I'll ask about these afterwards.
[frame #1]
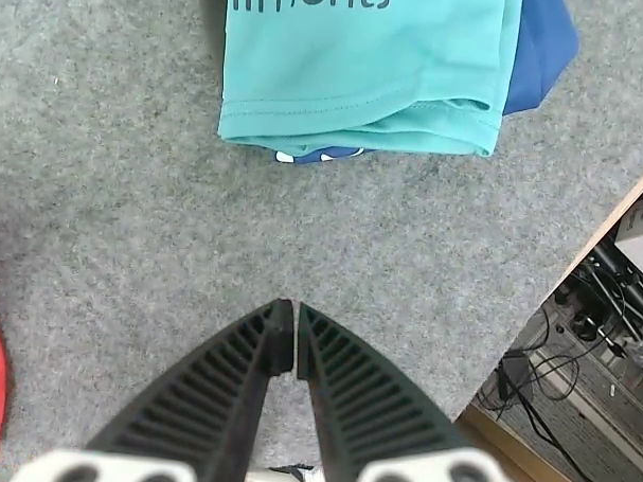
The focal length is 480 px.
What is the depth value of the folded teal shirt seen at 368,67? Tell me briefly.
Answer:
Around 21.9cm.
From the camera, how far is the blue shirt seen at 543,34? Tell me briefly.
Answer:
Around 21.5cm.
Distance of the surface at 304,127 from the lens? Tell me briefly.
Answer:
Maybe 22.4cm.
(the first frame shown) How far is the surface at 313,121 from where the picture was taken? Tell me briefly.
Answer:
It's roughly 22.3cm from the lens.
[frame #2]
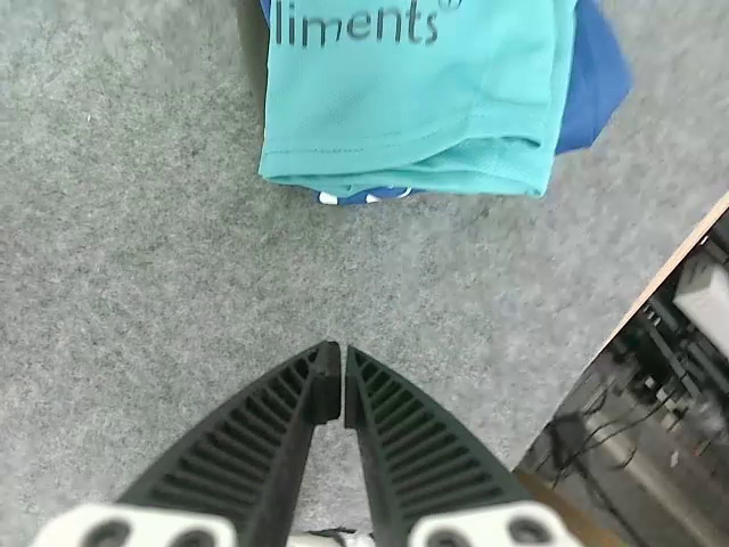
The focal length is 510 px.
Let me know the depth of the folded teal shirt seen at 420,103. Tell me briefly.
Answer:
The folded teal shirt seen at 420,103 sits about 22.9cm away.
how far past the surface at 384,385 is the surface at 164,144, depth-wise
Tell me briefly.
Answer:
The surface at 164,144 is farther by 15.8cm.
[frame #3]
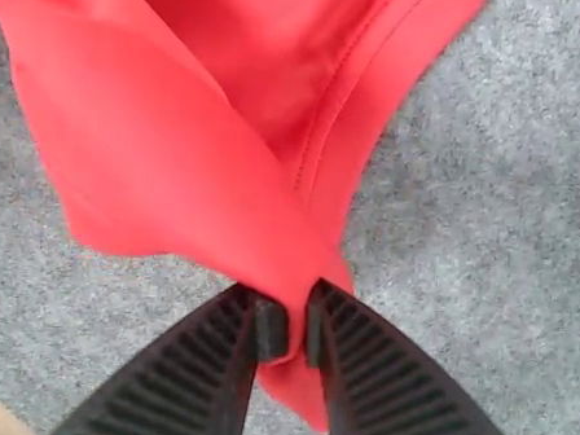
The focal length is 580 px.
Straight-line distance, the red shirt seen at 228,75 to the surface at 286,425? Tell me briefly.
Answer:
approx 16.1cm
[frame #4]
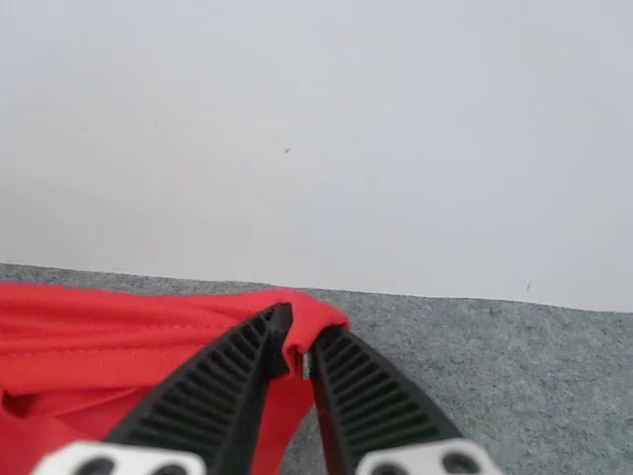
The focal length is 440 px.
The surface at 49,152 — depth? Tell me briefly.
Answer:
The surface at 49,152 sits about 27.0cm away.
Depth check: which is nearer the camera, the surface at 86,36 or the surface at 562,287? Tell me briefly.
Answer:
The surface at 86,36, I think.
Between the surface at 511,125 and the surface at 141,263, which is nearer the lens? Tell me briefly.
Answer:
It looks like the surface at 511,125 is nearer.
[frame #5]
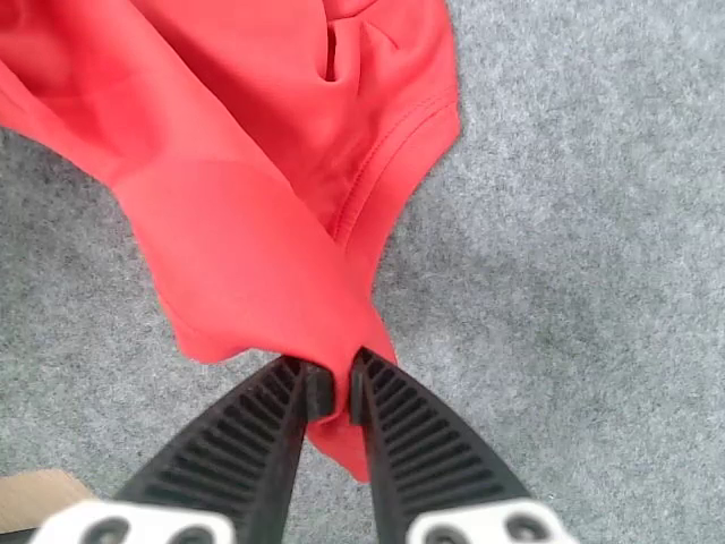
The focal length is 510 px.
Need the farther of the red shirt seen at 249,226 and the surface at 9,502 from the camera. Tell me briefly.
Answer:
The surface at 9,502, I'd say.
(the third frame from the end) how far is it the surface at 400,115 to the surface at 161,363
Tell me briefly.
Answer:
Somewhere around 15.1cm.
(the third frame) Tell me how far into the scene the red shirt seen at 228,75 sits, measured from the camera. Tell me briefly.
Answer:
It's roughly 20.2cm from the lens.
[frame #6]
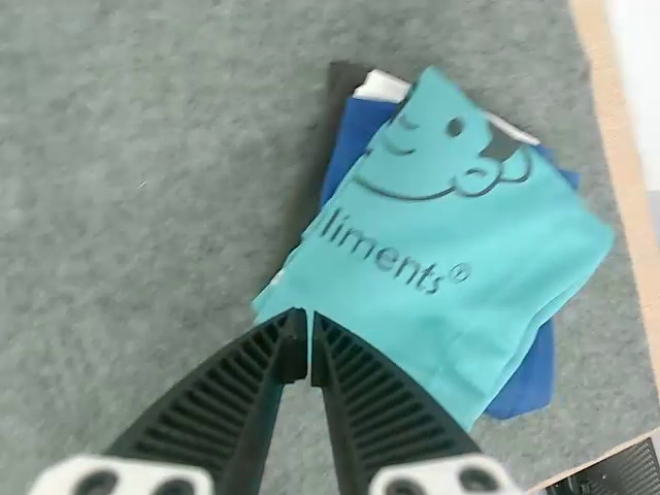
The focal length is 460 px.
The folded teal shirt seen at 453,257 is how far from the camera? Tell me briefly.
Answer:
It's about 26.0cm away.
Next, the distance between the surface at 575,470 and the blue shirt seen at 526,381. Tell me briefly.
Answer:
Roughly 16.1cm in a straight line.
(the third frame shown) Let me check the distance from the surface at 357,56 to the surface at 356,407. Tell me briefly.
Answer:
The distance is about 14.2cm.
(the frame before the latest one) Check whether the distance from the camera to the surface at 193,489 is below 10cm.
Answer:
yes
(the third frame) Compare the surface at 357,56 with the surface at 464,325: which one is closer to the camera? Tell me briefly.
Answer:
The surface at 357,56 is closer to the camera.
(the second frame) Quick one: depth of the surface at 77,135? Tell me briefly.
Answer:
The depth is 26.8cm.
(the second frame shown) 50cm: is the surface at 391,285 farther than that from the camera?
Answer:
no
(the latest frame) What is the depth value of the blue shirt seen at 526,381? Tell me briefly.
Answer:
It's roughly 26.1cm from the lens.
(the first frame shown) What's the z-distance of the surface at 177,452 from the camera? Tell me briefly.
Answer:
Roughly 8.0cm.
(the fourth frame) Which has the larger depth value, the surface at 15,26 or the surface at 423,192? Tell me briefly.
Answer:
The surface at 423,192 is more distant.
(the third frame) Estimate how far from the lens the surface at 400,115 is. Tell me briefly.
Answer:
It's about 22.2cm away.
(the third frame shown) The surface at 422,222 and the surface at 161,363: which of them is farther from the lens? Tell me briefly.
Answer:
the surface at 422,222
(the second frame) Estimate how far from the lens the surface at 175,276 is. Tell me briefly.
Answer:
Its depth is about 27.2cm.
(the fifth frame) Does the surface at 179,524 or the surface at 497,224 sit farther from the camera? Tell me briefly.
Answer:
That's the surface at 497,224.
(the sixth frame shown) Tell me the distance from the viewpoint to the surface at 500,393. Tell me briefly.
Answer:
That's 26.2cm.
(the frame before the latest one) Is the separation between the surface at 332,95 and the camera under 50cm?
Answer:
yes
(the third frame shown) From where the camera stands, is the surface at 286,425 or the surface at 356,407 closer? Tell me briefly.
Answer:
The surface at 356,407, I think.
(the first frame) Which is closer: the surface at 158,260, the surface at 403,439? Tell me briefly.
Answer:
The closer one is the surface at 403,439.
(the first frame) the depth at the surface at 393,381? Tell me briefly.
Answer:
9.9cm.
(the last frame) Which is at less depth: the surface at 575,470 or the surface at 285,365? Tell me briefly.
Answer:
The surface at 285,365 is the nearer one.
